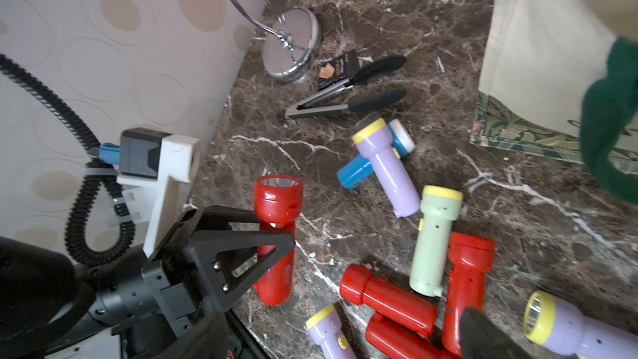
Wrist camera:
Q: After mirroring the image left-to-right, would the lilac flashlight located at (373, 137) sit to the right or left of the red flashlight located at (471, 250)?
A: Right
Q: From the camera's viewpoint, should the red flashlight located at (471, 250) be moved right or left to close the sideways gap to the lilac flashlight located at (373, 137)?
A: Left
